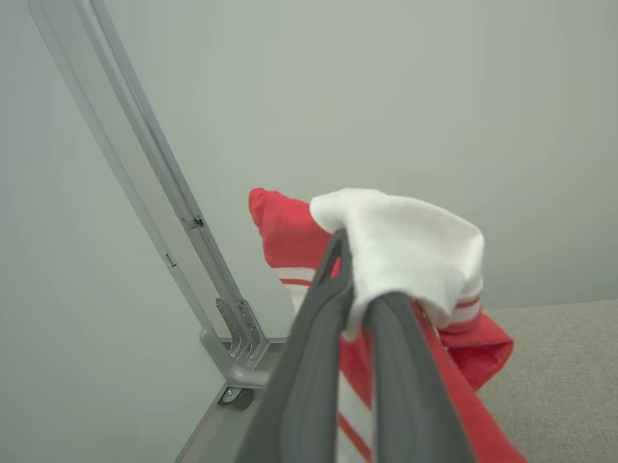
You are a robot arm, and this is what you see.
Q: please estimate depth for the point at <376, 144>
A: 627 millimetres
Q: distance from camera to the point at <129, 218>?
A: 734 millimetres
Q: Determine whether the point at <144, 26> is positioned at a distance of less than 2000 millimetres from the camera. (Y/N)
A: Y
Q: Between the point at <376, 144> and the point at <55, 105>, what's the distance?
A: 629 millimetres
